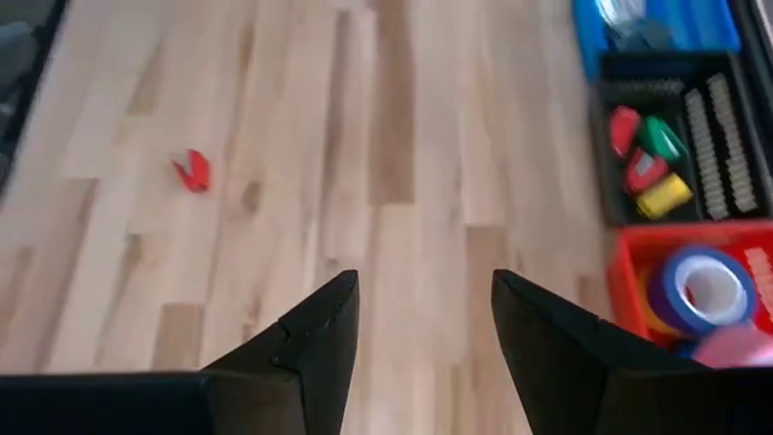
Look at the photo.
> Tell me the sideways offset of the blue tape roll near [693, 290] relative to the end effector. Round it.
It's 9 inches to the right.
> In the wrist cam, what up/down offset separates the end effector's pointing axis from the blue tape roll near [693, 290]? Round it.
Target offset 4 inches down.
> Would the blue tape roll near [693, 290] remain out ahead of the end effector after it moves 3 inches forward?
Yes.
